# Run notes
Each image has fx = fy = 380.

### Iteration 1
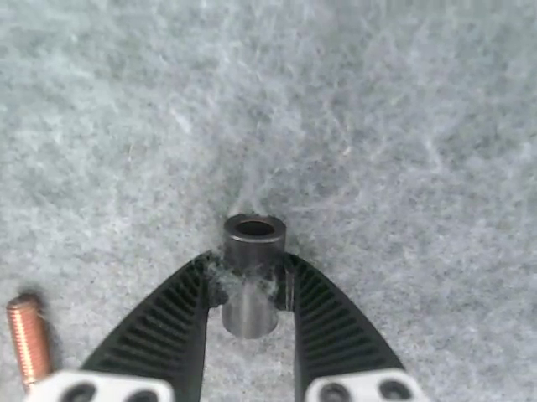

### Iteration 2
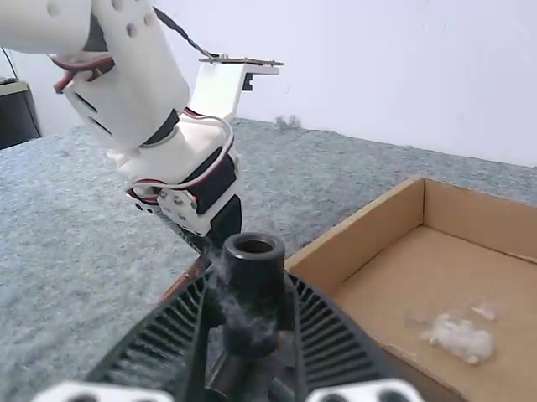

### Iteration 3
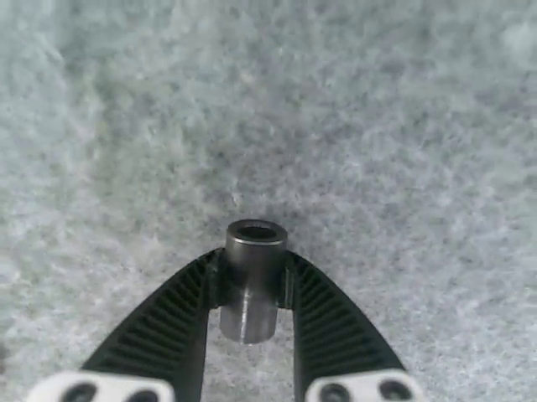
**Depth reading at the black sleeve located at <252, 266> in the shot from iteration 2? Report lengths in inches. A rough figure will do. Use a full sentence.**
From where the picture was taken, the black sleeve located at <252, 266> in the shot from iteration 2 is about 4 in away.


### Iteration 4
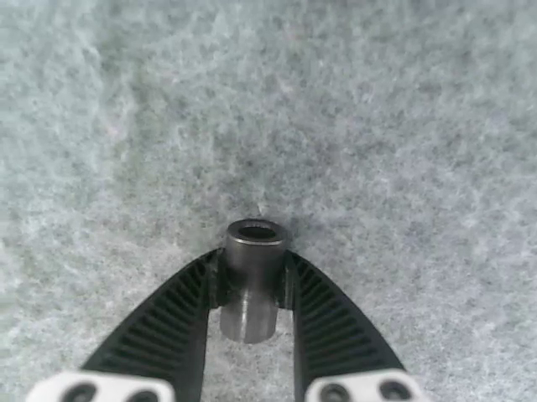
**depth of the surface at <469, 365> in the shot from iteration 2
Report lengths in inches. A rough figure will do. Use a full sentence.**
The estimated depth of the surface at <469, 365> in the shot from iteration 2 from the camera is 7 in.

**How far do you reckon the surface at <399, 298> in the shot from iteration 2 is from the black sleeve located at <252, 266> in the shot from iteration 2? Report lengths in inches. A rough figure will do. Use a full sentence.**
Between the surface at <399, 298> in the shot from iteration 2 and the black sleeve located at <252, 266> in the shot from iteration 2, the distance is 6 in.

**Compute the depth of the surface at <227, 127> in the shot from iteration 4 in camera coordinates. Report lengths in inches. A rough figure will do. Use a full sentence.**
Looking through the camera, the surface at <227, 127> in the shot from iteration 4 is about 4 in away.

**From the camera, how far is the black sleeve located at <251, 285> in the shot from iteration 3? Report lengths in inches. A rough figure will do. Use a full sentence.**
The distance from the camera to the black sleeve located at <251, 285> in the shot from iteration 3 is 4 in.

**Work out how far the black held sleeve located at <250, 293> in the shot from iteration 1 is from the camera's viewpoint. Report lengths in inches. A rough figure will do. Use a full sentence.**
The black held sleeve located at <250, 293> in the shot from iteration 1 sits 4 in from the camera.

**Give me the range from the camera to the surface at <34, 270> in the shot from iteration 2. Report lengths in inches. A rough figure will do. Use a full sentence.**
The depth of the surface at <34, 270> in the shot from iteration 2 is 11 in.

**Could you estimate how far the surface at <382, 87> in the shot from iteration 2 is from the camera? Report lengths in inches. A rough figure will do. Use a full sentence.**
In camera coordinates, the surface at <382, 87> in the shot from iteration 2 has a depth of 16 in.

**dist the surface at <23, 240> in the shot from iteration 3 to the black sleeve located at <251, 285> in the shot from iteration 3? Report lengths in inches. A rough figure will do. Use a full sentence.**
Measured point to point, the surface at <23, 240> in the shot from iteration 3 and the black sleeve located at <251, 285> in the shot from iteration 3 are 3 in apart.

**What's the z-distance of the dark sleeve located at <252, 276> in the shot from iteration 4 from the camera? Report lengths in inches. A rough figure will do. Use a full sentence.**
Measured from the camera, the dark sleeve located at <252, 276> in the shot from iteration 4 is 4 in away.

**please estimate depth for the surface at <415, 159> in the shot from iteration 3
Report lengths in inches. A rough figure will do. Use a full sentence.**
The camera's distance to the surface at <415, 159> in the shot from iteration 3 comes out to 4 in.

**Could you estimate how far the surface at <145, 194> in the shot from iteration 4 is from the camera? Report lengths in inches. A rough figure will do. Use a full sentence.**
The z-distance from the camera to the surface at <145, 194> in the shot from iteration 4 is 5 in.

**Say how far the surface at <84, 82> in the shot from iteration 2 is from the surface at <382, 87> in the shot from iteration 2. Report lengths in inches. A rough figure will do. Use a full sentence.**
The vector from the surface at <84, 82> in the shot from iteration 2 to the surface at <382, 87> in the shot from iteration 2 has a length of 13 in.

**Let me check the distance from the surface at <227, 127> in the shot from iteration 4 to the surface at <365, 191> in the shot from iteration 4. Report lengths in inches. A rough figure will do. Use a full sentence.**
As the crow flies, the surface at <227, 127> in the shot from iteration 4 to the surface at <365, 191> in the shot from iteration 4 is 2 in.

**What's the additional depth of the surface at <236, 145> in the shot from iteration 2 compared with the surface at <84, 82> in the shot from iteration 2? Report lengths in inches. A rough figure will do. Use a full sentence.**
The surface at <236, 145> in the shot from iteration 2 sits deeper in the scene than the surface at <84, 82> in the shot from iteration 2, by 12 in.

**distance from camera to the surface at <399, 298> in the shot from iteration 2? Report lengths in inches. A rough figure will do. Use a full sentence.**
The distance between the lens and the surface at <399, 298> in the shot from iteration 2 is 9 in.

